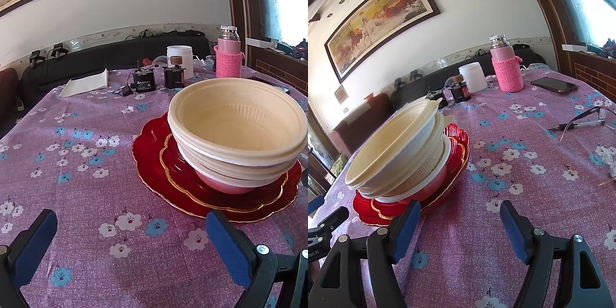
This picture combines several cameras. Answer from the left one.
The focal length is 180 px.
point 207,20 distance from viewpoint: 145 cm
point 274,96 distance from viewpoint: 17 cm
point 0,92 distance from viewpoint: 108 cm
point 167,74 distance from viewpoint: 46 cm
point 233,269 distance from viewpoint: 7 cm
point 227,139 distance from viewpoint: 20 cm
